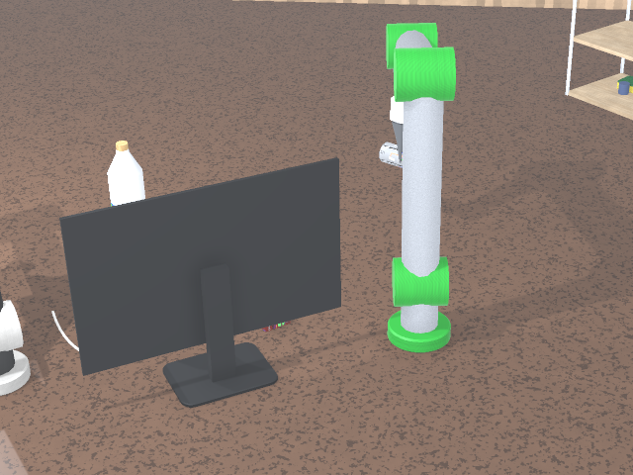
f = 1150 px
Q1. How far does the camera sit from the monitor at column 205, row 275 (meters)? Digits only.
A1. 2.35

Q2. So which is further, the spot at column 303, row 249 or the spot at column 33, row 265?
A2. spot at column 33, row 265

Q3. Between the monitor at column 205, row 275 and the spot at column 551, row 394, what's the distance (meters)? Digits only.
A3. 0.77

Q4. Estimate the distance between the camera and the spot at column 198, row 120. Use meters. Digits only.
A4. 3.78

